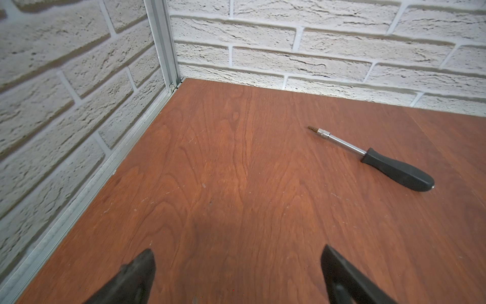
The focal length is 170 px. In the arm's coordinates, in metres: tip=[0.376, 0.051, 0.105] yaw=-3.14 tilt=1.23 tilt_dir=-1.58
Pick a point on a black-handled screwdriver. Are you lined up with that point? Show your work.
Black-handled screwdriver: pixel (394, 171)
Going straight down, the gripper lands at: (236, 286)
Offset right in the picture ~ 0.230 m
Offset up in the picture ~ 0.128 m
Picture right, in the arm's axes = (cos(yaw), sin(yaw)) = (cos(-3.14), sin(-3.14)) = (-1.000, -0.002)
Picture up, in the arm's axes = (-sin(yaw), cos(yaw)) = (0.002, -1.000)
Move = offset right * picture right + offset up * picture up = 0.230 * (-1.000, -0.002) + 0.128 * (0.002, -1.000) = (-0.230, -0.128) m
New position = tip + move = (0.376, 0.051) + (-0.230, -0.128) = (0.146, -0.077) m
Distance to move = sqrt((-0.230)**2 + (-0.128)**2) = 0.263 m
Lined up (within 0.02 m)? 0.263 >= 0.02, so no
